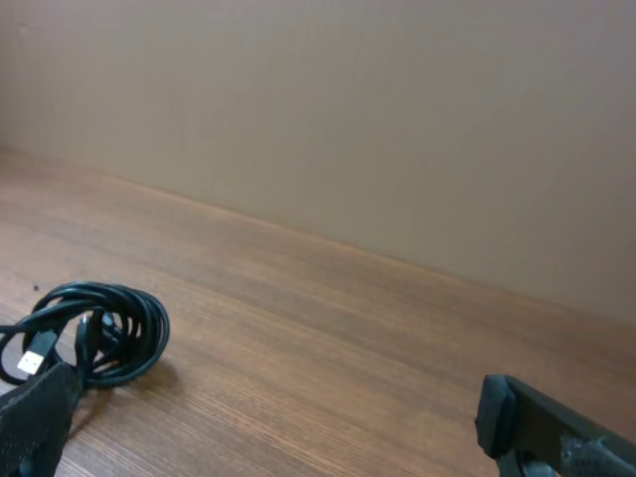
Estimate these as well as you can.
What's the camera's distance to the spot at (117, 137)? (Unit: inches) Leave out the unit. 29.8
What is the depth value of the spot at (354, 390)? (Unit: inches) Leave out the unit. 14.8
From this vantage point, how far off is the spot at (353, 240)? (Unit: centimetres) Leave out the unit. 66.0
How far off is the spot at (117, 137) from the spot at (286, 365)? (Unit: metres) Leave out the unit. 0.583
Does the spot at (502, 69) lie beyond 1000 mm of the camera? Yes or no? No
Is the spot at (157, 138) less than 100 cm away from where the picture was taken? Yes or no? Yes
